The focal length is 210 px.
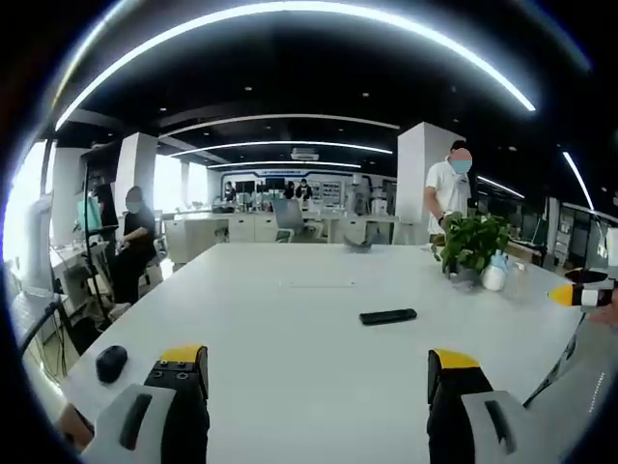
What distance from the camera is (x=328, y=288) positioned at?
0.64m

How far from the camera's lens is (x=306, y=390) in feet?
0.86

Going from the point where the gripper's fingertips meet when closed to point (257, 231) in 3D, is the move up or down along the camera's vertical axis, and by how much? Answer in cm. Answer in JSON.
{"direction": "up", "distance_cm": 26.7}

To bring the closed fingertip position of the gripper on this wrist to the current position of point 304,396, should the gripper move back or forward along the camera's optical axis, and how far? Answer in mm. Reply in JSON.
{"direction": "forward", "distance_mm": 123}

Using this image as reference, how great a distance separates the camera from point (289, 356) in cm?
33.9

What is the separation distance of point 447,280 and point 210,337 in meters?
0.81

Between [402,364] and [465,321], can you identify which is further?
[465,321]

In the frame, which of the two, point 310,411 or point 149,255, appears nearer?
point 310,411

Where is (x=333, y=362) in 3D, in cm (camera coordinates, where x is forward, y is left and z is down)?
(32.7, -2.6, 20.6)

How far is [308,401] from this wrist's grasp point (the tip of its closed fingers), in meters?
0.21

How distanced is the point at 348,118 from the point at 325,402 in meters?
3.79

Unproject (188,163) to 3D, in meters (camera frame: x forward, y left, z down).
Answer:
(4.737, 3.838, -2.463)

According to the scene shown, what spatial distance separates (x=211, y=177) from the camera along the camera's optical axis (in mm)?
5292

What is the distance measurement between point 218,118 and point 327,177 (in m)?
3.21

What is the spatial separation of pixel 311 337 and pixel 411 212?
3.17 metres

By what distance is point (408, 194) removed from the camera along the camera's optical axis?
3.13 meters

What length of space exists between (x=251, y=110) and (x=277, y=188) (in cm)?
255.0

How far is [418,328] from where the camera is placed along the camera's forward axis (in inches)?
16.40

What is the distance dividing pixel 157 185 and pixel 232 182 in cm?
220.0

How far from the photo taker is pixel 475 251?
61.8cm

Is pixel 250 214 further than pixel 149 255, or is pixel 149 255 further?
pixel 250 214

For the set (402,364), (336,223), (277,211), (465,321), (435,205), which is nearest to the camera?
(402,364)

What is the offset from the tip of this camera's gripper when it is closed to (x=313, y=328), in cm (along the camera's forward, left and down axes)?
(30.8, 1.0, 13.0)

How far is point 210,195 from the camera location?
5273mm

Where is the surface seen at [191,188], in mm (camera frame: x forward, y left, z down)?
(4856, 3660, -1681)

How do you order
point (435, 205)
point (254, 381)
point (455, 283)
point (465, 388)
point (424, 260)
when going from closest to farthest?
1. point (465, 388)
2. point (254, 381)
3. point (455, 283)
4. point (424, 260)
5. point (435, 205)

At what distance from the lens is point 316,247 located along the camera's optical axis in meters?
1.14
